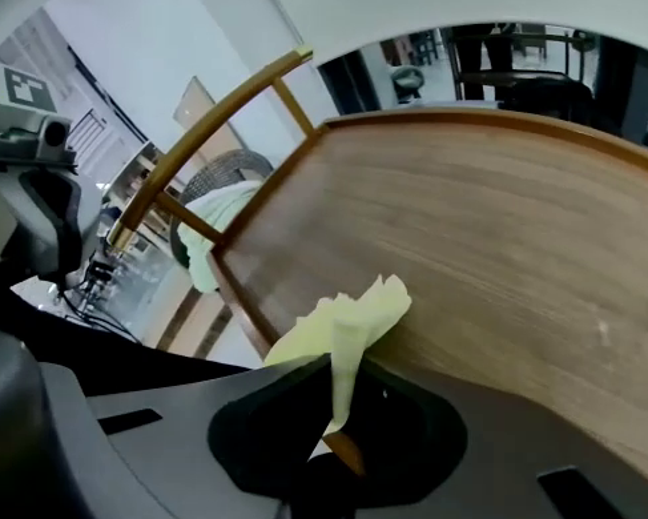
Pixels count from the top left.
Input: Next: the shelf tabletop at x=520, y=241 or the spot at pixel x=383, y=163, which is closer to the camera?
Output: the shelf tabletop at x=520, y=241
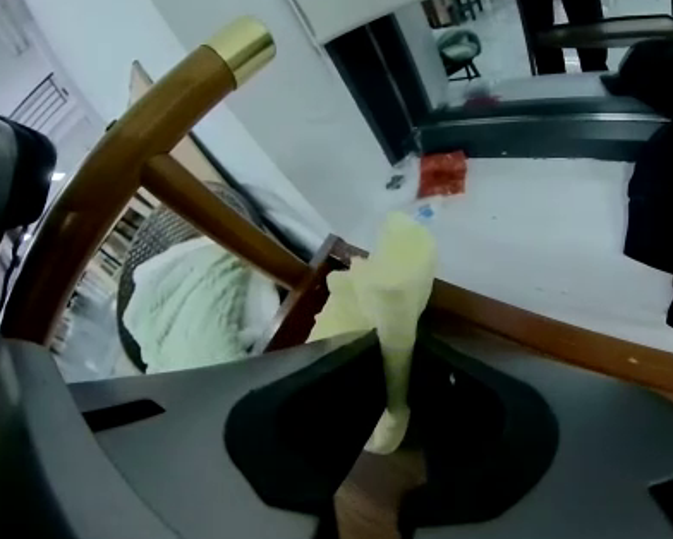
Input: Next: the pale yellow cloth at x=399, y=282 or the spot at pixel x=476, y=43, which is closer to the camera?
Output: the pale yellow cloth at x=399, y=282
